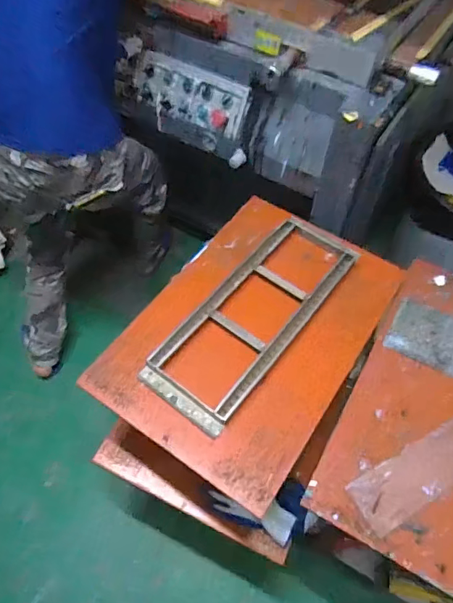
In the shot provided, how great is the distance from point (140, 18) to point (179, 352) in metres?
0.829

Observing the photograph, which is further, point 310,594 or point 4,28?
point 310,594

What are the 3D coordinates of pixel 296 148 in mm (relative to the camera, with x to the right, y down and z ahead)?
(165, -362, 1083)

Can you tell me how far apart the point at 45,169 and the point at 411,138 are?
1078 mm

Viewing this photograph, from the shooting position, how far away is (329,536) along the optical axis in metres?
1.185

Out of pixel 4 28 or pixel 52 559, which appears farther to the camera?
pixel 52 559

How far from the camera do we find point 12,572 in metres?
1.238

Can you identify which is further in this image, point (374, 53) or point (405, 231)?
point (405, 231)

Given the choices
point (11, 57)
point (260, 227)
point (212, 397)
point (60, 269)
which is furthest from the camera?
point (60, 269)

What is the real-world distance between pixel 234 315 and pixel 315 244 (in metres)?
0.292

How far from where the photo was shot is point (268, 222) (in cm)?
118.4

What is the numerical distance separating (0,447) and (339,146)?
1305 mm

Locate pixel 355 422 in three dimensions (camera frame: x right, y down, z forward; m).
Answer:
(0.240, 0.225, 0.856)

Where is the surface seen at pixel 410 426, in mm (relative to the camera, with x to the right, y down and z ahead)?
(347, 238, 868)

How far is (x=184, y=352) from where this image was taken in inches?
36.75

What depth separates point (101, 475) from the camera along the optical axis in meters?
1.367

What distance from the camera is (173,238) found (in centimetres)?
189.9

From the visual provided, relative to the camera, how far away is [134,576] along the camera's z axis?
125.7cm

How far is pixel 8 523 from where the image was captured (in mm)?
1297

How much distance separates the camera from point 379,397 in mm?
902

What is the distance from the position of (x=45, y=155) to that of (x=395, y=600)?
4.353ft

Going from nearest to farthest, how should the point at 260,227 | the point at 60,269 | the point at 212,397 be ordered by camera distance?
the point at 212,397
the point at 260,227
the point at 60,269

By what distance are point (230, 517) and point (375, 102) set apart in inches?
37.07
